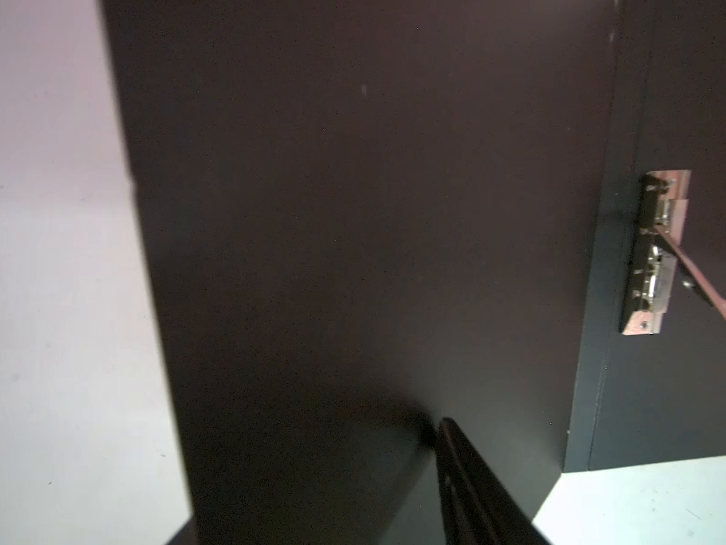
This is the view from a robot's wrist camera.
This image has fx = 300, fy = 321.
**Tell me how far into the scene the spot at (x=700, y=65) sits, measured from the camera.
A) 4 inches B) 7 inches**
B)

**Is the spot at (x=143, y=352) nearer to the camera than the spot at (x=448, y=427), or the other way round?
A) the spot at (x=143, y=352) B) the spot at (x=448, y=427)**
B)

**depth of the spot at (x=78, y=519)
A) 8 inches B) 12 inches**
A)

